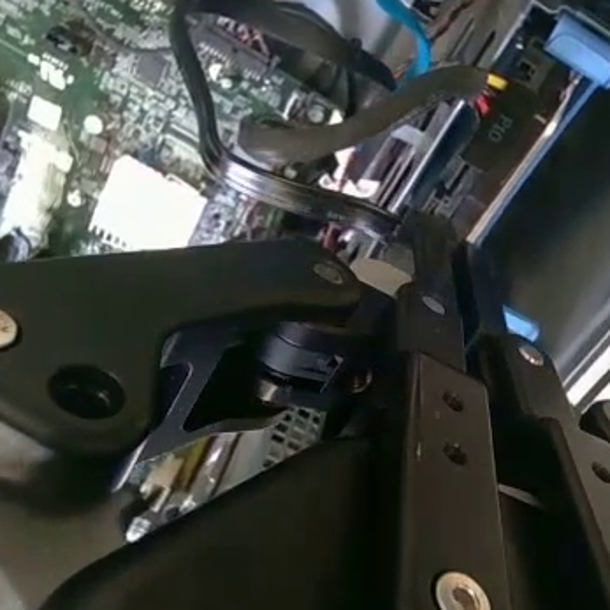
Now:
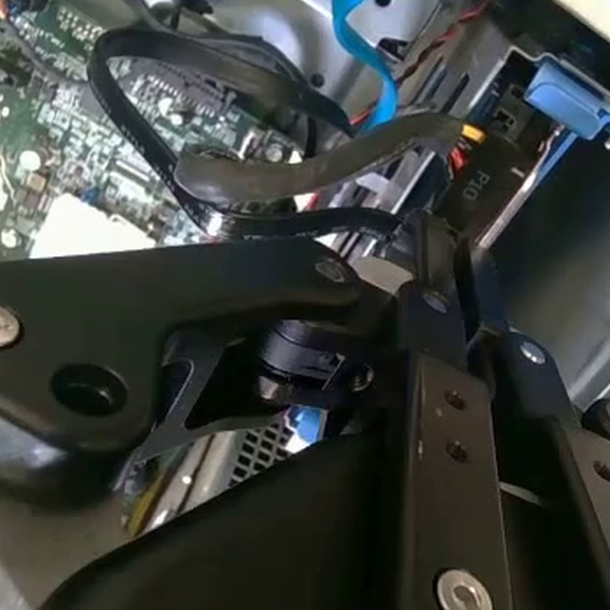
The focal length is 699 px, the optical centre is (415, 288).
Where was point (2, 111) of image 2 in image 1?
[67, 79]
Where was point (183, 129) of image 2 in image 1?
[232, 92]
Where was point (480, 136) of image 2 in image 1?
[504, 84]
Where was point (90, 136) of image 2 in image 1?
[147, 100]
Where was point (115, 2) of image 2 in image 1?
out of view
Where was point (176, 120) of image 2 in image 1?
[226, 84]
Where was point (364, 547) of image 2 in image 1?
on the gripper
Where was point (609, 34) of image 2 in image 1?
out of view
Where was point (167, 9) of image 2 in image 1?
out of view
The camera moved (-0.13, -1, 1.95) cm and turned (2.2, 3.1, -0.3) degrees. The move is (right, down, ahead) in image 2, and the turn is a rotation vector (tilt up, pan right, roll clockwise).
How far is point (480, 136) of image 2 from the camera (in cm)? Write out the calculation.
Same point in image 1: (504, 84)
Lens distortion: small
Corrected for the turn = (504, 84) rotated by (-2.2, -3.1, 0.3) degrees = (466, 114)
Shift in y = 114 - 136 = -22 px
Pixels from centre = 114 - 288 = -174 px
Depth = (focal length * move down - pixels from centre * move ahead) / shift = (699 * (-1) - (-174) * 1.95) / (-22) = (-699 - (-339.3)) / (-22) = -359.7 / (-22) = 16.3 cm
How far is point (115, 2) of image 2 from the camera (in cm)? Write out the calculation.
Same point in image 1: out of view, so can't triangulate
Depth ~ 27.6 cm
